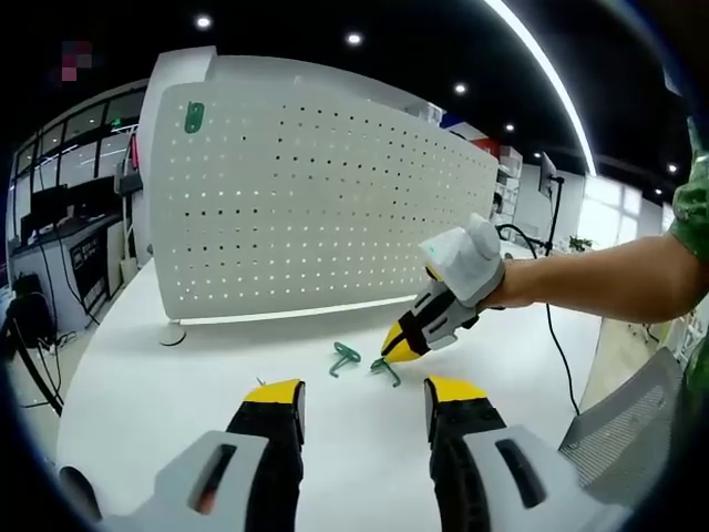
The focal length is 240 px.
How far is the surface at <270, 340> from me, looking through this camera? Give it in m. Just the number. 0.319
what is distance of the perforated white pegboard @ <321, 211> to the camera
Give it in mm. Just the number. 346
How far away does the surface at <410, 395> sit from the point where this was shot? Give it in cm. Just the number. 25.8
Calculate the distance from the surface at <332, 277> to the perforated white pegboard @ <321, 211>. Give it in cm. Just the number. 11.6
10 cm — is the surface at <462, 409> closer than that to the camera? Yes
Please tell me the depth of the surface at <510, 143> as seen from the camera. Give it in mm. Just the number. 3659
